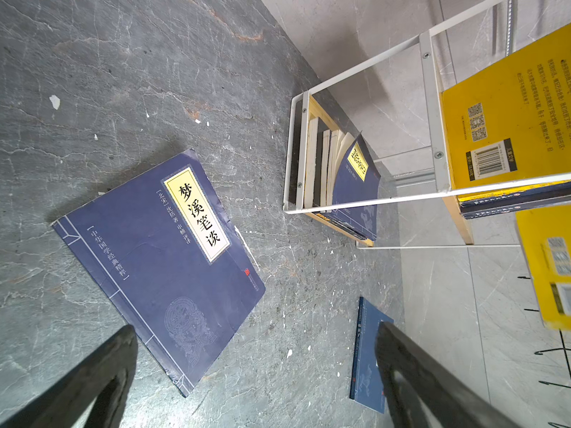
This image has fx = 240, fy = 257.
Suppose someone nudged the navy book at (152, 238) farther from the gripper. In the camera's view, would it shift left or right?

left

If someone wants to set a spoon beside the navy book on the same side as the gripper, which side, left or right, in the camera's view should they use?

right

